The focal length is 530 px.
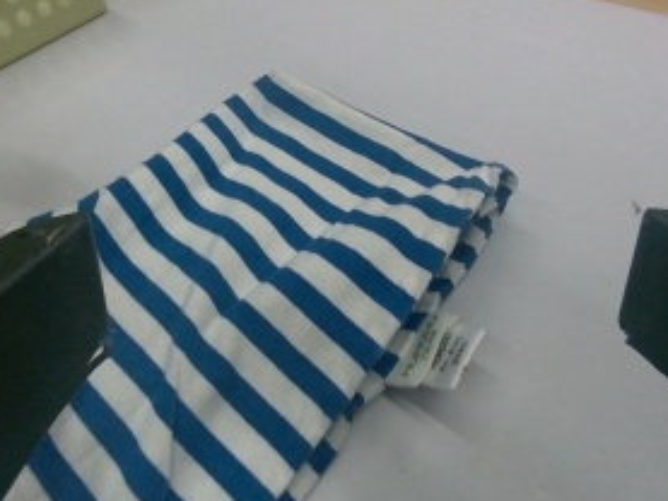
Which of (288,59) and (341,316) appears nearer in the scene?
(341,316)

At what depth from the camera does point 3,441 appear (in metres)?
0.064

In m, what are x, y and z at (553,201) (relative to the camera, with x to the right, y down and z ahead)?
(0.094, -0.021, 0.226)

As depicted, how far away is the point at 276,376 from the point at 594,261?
13.0cm

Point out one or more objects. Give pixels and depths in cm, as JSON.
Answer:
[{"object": "small white label", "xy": [435, 352], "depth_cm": 17.2}]

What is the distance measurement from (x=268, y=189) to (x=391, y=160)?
0.054 meters

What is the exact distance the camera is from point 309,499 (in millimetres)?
159

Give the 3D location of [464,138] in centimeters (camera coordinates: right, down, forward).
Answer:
(6.3, -5.5, 25.5)

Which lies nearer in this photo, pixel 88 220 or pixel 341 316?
pixel 88 220

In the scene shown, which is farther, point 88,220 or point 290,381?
point 290,381

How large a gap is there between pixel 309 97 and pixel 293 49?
8.6 cm

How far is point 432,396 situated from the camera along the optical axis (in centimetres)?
17.6

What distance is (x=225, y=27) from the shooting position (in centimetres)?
34.1

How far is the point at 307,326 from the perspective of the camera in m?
0.173

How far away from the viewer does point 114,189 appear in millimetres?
209

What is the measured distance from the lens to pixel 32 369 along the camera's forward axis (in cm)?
6.9

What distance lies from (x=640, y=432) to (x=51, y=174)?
273 mm

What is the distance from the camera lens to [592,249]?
208mm
